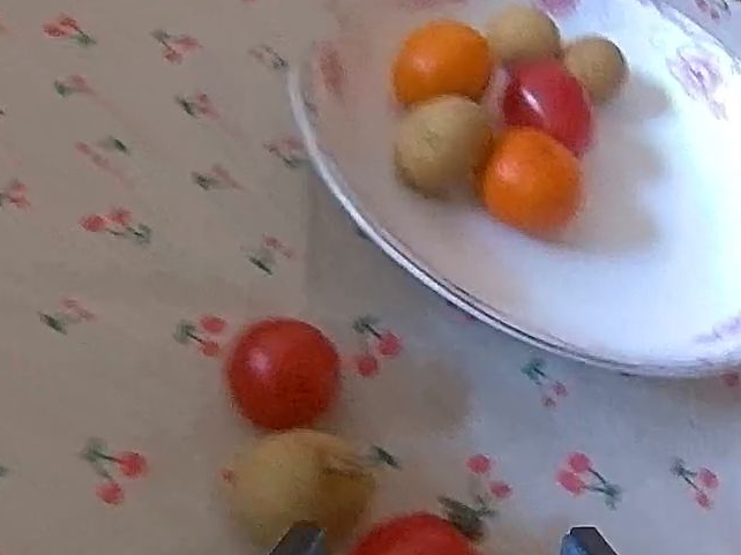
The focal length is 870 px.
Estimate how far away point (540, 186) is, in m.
0.246
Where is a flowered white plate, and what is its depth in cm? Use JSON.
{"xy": [696, 252], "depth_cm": 28.2}
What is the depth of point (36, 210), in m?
0.216
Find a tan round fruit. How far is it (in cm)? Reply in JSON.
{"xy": [440, 148], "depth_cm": 24.1}
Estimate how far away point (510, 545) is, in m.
0.216
